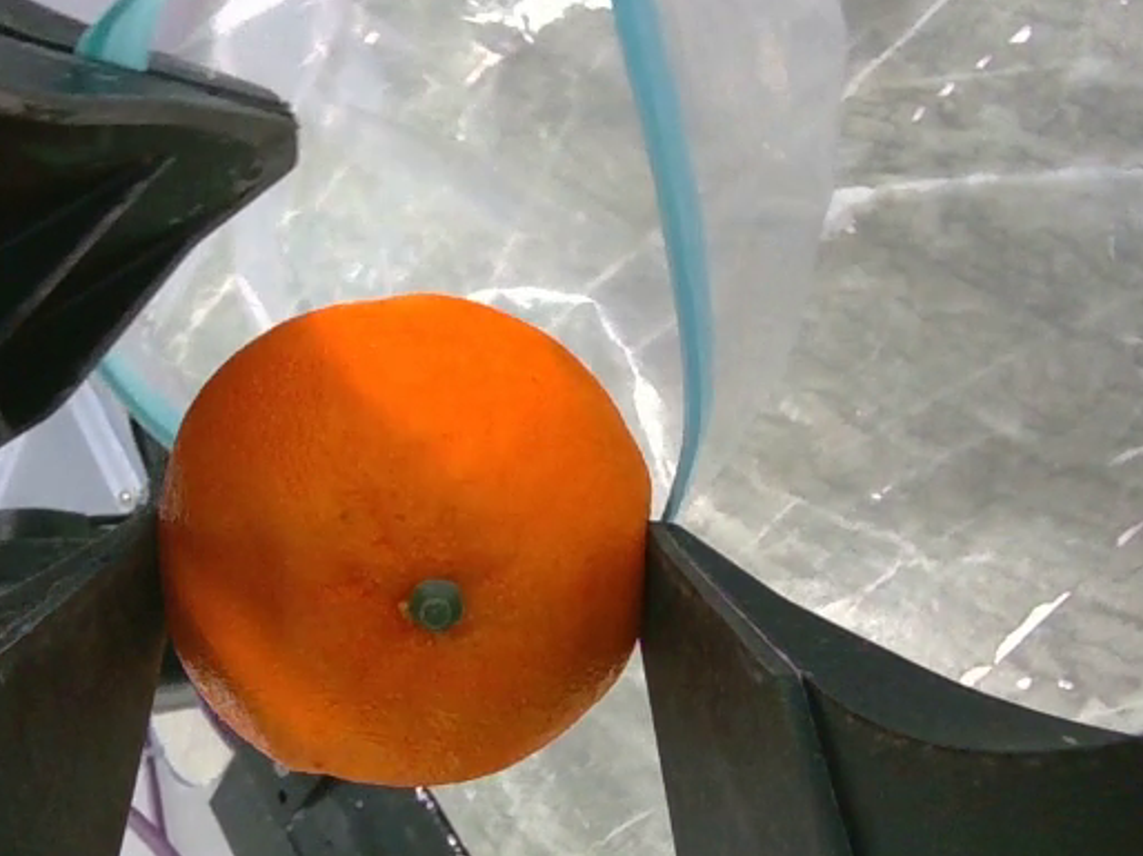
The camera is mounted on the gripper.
I'm wondering whether the round orange fruit is less wide than 4in. Write 1 for yes and 0 for no.
1

